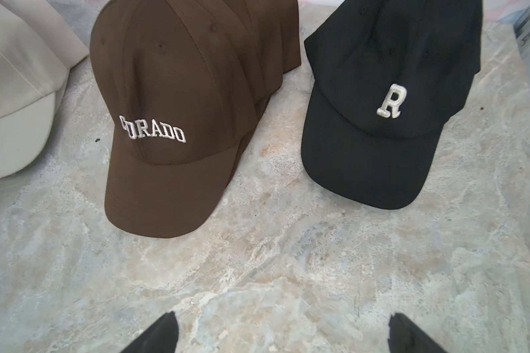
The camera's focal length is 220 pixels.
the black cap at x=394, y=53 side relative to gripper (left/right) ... right
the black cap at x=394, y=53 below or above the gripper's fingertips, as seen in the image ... above
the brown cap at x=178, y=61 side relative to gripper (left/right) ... left
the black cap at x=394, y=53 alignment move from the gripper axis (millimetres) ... 114 to the right / 111 up
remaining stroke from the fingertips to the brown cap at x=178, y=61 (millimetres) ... 163
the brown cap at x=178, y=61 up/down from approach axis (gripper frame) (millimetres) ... 101 up
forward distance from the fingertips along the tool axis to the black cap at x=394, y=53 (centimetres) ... 22
